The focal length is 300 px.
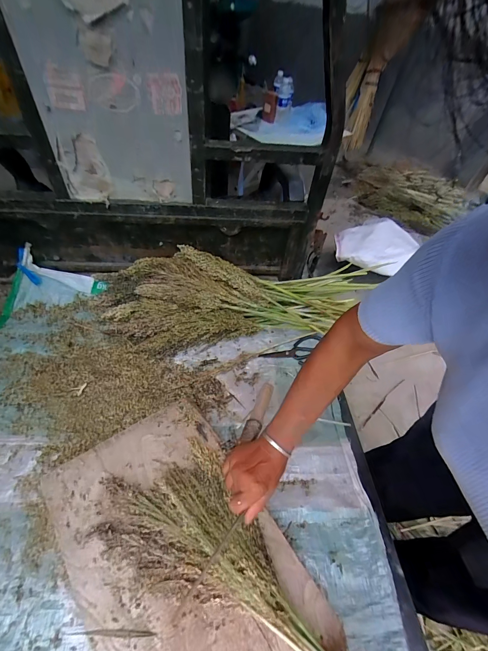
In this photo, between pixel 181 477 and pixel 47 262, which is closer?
pixel 181 477

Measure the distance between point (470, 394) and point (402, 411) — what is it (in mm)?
1193

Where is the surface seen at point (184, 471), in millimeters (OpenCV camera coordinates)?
(-109, 269, 558)

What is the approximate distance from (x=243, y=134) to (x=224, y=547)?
1.958 meters

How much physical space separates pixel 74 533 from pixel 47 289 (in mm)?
639

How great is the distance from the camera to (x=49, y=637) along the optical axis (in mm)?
453

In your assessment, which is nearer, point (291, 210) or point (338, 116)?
point (338, 116)

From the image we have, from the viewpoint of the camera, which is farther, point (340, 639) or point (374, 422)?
point (374, 422)

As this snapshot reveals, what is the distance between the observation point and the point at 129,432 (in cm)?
60.2

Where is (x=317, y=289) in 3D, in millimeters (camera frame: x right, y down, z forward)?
(226, -112, 931)

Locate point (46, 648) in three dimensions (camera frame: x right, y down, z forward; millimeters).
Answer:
(-292, 477, 446)

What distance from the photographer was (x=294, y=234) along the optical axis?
32.69 inches

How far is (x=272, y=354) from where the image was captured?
0.802 metres

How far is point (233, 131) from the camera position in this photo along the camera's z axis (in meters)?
1.751

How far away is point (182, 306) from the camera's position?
76.2 cm

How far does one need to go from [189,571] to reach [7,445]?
1.469 ft

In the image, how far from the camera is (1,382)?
0.700 metres

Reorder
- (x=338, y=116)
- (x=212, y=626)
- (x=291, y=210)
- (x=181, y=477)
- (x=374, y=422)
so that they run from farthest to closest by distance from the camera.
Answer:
(x=374, y=422) > (x=291, y=210) > (x=338, y=116) > (x=181, y=477) > (x=212, y=626)

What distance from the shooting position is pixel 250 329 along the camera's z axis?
31.91 inches

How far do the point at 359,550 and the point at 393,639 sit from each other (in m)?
0.116

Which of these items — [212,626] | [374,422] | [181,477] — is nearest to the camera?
[212,626]

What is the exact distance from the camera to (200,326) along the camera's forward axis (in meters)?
0.776

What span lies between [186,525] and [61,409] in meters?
0.382
